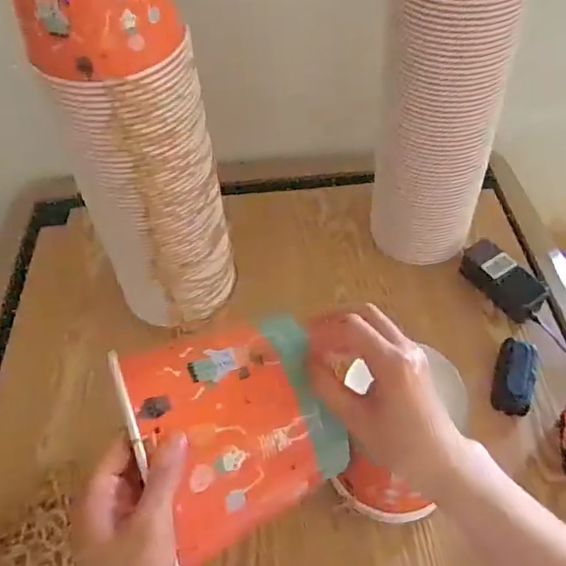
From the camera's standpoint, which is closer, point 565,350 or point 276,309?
point 565,350

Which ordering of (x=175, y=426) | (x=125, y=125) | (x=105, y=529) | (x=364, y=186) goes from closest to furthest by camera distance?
1. (x=105, y=529)
2. (x=175, y=426)
3. (x=125, y=125)
4. (x=364, y=186)

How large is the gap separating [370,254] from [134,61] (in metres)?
0.488

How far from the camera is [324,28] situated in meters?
0.845

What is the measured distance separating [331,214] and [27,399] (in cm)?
51.3

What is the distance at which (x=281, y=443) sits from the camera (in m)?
0.392

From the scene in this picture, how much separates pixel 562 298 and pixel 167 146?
0.627 metres

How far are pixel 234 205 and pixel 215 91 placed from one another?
19.2 cm

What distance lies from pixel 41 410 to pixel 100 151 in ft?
1.280

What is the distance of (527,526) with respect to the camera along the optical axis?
0.370 m

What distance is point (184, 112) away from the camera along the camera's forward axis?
60.0 cm

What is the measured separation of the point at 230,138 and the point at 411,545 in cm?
65.6

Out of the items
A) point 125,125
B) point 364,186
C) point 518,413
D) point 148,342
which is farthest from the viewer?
point 364,186

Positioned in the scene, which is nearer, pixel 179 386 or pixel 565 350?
pixel 179 386

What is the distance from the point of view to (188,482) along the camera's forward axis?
36.5 cm

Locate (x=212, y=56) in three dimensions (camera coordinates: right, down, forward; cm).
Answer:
(-11.3, -36.7, 89.8)

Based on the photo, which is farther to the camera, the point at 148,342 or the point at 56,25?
the point at 148,342

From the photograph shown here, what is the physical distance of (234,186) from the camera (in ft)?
3.205

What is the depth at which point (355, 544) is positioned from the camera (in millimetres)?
663

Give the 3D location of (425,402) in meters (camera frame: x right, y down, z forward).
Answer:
(0.090, 0.074, 0.360)

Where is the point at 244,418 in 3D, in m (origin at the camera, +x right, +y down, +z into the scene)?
(-0.023, 0.087, 0.387)

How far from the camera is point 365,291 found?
863 mm

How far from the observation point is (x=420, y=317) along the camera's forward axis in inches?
32.75
